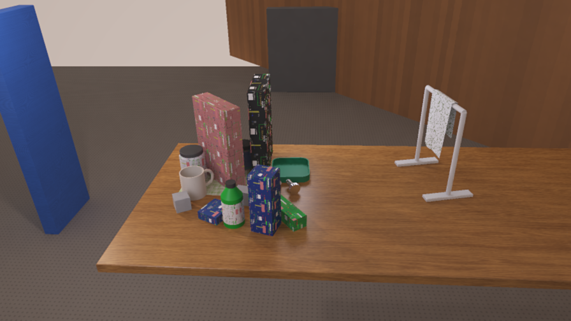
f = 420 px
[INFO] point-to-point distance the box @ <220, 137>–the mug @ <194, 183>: 0.17 meters
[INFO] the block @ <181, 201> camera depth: 1.29 meters
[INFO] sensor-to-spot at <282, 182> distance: 1.46 meters
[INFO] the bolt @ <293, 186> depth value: 1.37 meters
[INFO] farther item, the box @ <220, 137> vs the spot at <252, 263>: the box @ <220, 137>
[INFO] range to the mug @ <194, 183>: 1.34 meters
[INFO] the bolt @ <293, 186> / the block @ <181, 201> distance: 0.36 meters
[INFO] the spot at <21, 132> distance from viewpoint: 2.22 meters
